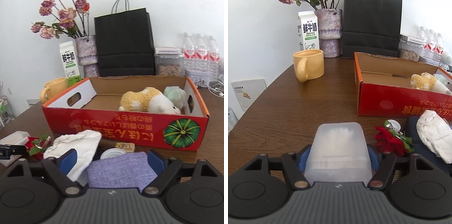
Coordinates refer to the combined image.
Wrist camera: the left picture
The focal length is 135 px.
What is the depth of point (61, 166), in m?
0.09
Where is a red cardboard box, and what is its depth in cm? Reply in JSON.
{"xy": [130, 127], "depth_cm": 21.7}
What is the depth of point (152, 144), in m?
0.22
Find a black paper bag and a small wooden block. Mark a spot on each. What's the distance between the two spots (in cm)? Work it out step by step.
Black paper bag: pixel (125, 44), depth ≈ 51.0 cm
Small wooden block: pixel (125, 146), depth ≈ 22.4 cm
Difference in the image plane ≈ 36.4 cm
Depth difference = 51.0 − 22.4 = 28.6 cm
Straight-line distance = √(difference in the image plane² + depth difference²) = √(36.4² + 28.6²) = 46.3 cm
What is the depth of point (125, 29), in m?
0.47
